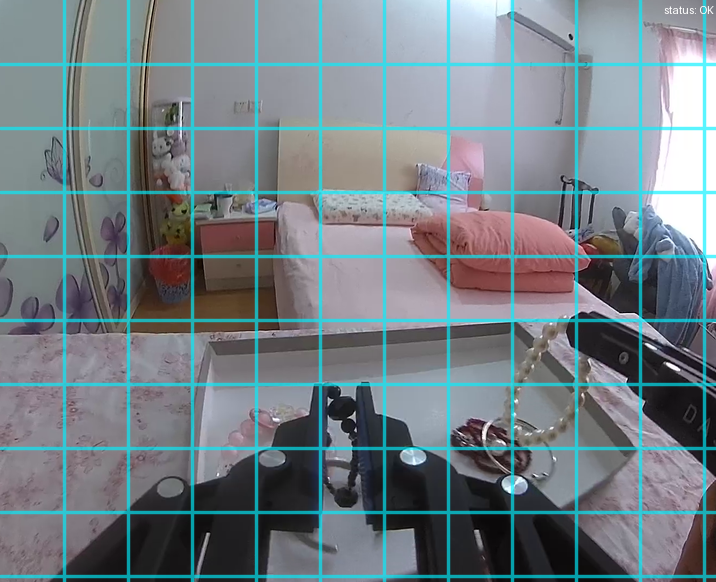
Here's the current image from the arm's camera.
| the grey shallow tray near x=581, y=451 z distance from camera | 0.22m |
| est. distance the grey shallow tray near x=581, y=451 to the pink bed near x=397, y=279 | 1.02m |
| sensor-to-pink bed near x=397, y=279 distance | 1.22m |
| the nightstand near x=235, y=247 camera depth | 1.79m |
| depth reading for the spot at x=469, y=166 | 2.23m |
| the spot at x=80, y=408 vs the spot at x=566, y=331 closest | the spot at x=566, y=331 |
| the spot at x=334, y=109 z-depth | 1.91m |
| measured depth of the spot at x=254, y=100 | 1.75m |
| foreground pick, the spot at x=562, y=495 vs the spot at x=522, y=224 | the spot at x=562, y=495 |
